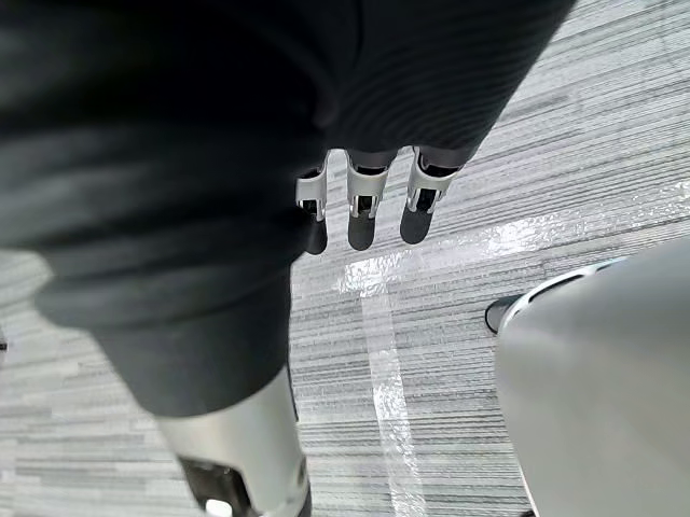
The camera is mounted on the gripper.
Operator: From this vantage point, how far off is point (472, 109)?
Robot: 0.073 metres
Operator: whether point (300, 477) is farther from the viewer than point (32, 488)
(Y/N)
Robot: N
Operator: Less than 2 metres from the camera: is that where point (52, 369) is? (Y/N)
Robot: Y
